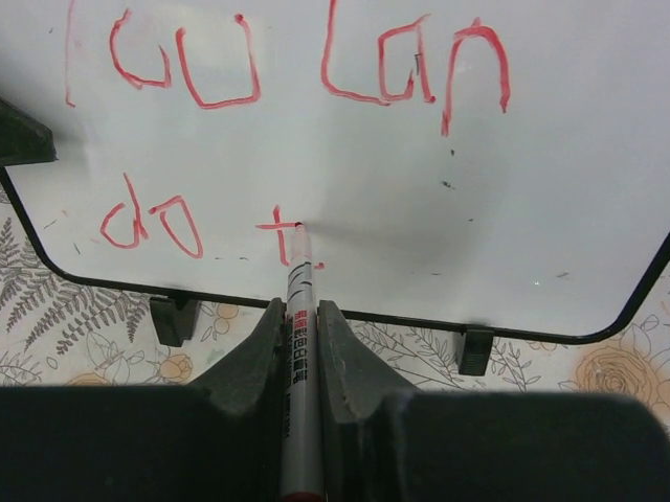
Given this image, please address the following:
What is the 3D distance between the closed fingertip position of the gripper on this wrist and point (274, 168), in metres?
0.066

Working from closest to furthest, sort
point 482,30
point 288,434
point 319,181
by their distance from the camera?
point 288,434
point 482,30
point 319,181

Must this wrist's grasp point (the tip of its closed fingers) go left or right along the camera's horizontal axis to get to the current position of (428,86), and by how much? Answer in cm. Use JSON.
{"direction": "right", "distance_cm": 4.2}

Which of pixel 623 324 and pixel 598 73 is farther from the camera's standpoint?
pixel 623 324

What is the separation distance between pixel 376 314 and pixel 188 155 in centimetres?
11.7

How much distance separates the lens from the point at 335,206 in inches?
7.57

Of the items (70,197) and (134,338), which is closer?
(70,197)

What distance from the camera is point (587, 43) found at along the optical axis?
143 millimetres

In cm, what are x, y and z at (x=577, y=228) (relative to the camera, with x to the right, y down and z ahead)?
(9.5, -0.9, 18.4)

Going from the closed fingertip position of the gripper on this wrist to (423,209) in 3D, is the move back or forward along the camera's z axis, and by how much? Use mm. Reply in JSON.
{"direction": "forward", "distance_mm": 39}

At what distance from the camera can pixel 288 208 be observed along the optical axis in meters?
0.196

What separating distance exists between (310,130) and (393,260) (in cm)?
7.0

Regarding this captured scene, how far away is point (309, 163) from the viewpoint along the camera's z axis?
0.594 feet

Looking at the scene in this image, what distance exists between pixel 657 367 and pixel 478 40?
202 mm

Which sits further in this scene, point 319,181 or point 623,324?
point 623,324

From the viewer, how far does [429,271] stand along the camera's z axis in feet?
0.679

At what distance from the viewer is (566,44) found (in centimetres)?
14.4

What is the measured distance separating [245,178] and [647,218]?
0.517ft

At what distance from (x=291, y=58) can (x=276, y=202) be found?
2.39 inches

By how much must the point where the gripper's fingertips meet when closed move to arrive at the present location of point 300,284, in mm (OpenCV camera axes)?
(-2, -8, 8)

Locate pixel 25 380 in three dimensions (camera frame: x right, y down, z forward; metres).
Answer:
(-0.182, 0.076, 0.252)

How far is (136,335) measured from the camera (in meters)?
0.259

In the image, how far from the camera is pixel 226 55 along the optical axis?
0.159m

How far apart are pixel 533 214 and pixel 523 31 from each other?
6.9 centimetres

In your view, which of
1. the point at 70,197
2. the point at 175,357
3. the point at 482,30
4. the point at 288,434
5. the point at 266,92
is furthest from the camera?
the point at 175,357

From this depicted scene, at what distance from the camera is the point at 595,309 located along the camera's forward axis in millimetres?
207

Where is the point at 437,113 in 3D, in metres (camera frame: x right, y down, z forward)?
(0.036, -0.049, 0.163)
